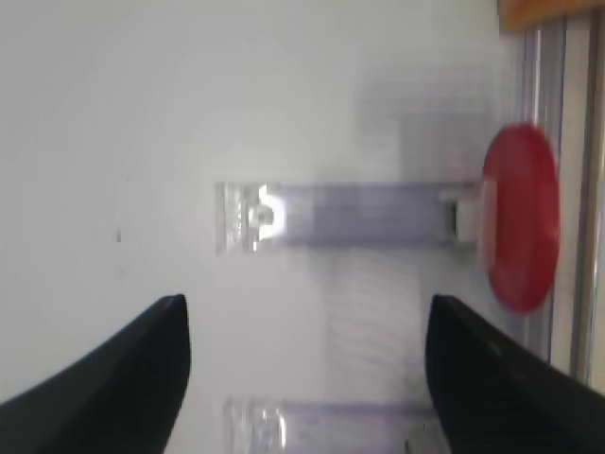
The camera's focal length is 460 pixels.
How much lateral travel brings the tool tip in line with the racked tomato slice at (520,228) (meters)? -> About 0.092m right.
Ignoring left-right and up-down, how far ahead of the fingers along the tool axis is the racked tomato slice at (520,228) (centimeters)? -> Estimated 7.8cm.
